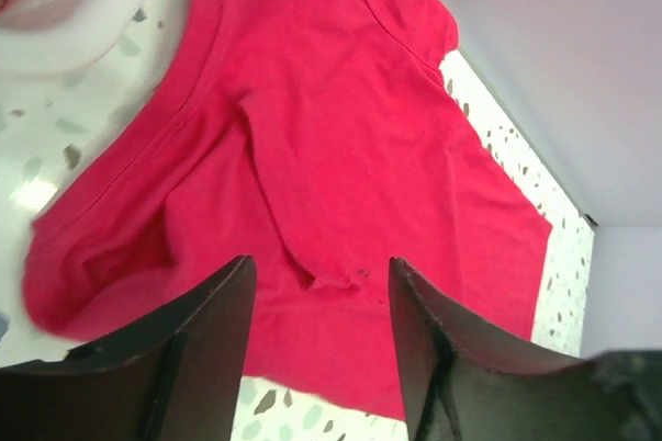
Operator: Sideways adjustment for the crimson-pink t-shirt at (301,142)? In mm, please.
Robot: Left by 23 mm.
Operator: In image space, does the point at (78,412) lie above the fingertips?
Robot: No.
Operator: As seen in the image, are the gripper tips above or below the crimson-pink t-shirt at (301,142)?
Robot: Below.
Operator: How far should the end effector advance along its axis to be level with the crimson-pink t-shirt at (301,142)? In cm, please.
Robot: About 16.6 cm.
